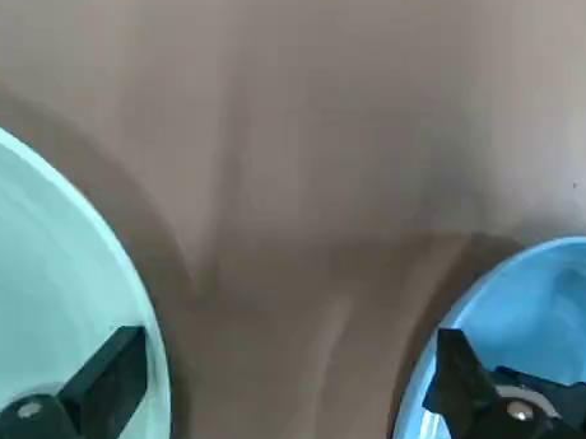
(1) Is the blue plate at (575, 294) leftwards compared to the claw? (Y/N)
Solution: N
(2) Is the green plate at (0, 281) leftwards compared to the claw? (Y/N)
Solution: Y
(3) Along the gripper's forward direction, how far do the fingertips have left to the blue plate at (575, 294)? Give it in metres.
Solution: 0.088 m
